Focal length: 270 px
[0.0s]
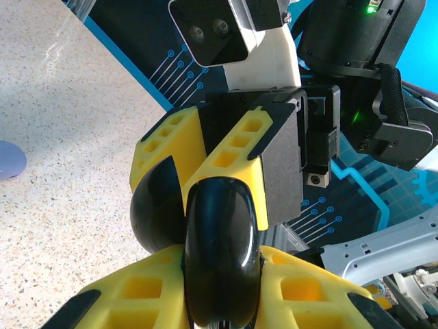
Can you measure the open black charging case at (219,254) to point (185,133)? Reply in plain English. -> Estimated: 0.100 m.
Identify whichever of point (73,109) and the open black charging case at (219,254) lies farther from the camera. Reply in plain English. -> Point (73,109) lies farther out.
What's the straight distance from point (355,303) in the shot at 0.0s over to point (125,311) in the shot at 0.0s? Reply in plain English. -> Roughly 0.053 m.
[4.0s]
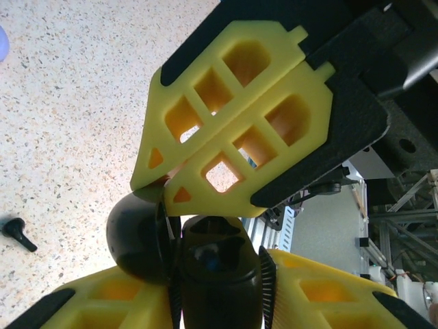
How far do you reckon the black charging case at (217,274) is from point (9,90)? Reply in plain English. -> Roughly 0.274 m in a straight line.
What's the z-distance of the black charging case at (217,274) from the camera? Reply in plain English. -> Roughly 0.065 m from the viewpoint.
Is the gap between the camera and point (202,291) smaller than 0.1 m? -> Yes.
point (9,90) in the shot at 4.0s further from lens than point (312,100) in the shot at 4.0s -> Yes.
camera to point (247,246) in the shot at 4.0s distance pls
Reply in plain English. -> I'd say 0.075 m.
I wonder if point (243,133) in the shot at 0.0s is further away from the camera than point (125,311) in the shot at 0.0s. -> Yes.
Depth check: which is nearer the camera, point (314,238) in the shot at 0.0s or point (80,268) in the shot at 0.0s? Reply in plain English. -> point (80,268) in the shot at 0.0s
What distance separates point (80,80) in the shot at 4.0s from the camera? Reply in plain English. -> I'd say 0.289 m.
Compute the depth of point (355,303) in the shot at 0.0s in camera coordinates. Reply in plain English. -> I'd say 0.061 m.
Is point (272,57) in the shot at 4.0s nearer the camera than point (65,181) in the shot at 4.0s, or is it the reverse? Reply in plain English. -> I'd say point (272,57) in the shot at 4.0s.
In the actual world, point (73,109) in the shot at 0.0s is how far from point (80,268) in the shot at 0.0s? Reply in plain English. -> About 0.271 m, straight-line.
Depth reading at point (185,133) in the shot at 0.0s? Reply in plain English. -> About 0.154 m.
